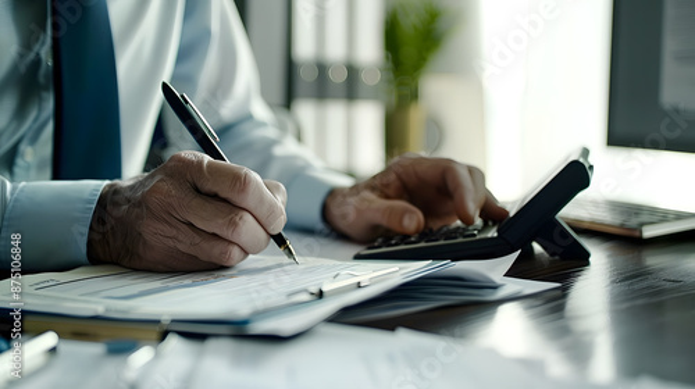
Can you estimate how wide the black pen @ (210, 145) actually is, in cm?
about 1.3 centimetres
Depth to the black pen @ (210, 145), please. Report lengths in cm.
about 69.0 centimetres
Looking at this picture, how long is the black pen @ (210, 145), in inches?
about 5.8 inches
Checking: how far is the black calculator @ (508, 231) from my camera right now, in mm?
about 686 millimetres
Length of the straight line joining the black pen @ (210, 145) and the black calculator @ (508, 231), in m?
about 0.202 metres
